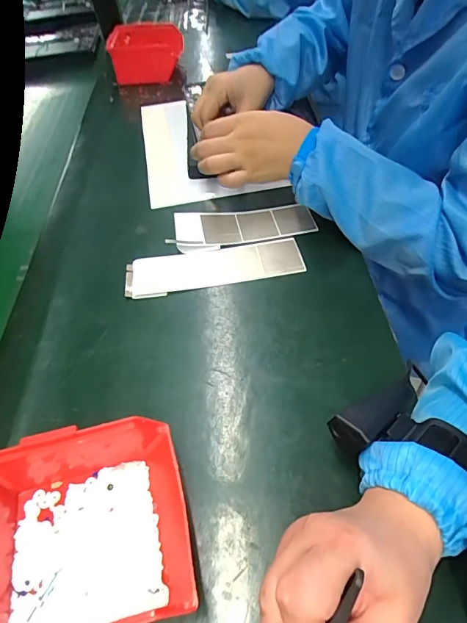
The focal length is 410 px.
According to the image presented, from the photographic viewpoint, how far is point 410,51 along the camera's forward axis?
0.441 meters

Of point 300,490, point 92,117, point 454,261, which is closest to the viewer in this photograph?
point 300,490

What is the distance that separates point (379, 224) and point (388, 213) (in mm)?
14

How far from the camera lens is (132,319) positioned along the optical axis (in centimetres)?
42.5

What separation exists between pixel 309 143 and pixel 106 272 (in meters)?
0.264

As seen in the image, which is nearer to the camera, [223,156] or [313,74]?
[223,156]

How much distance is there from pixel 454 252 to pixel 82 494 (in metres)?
0.393

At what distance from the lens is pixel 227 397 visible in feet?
1.198

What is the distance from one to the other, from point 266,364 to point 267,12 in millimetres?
881

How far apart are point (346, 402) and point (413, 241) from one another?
0.615 ft

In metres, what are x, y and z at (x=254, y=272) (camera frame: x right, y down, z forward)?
(0.023, -0.044, 0.458)

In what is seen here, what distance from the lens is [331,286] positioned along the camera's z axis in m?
0.436

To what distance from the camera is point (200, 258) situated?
1.549 feet

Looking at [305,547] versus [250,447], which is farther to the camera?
[250,447]

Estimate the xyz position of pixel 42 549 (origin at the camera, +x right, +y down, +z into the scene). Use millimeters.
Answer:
(-136, 169, 291)

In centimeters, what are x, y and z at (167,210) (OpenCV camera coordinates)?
(-8.5, -12.9, 52.1)

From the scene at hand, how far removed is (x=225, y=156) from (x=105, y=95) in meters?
0.408

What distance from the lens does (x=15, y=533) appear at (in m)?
0.300

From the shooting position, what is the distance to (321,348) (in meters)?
0.389

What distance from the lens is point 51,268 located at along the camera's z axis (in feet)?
1.576

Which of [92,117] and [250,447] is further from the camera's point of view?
[92,117]

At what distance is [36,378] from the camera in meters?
0.381

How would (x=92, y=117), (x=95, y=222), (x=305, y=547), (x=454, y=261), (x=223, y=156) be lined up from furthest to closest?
(x=92, y=117)
(x=95, y=222)
(x=223, y=156)
(x=454, y=261)
(x=305, y=547)
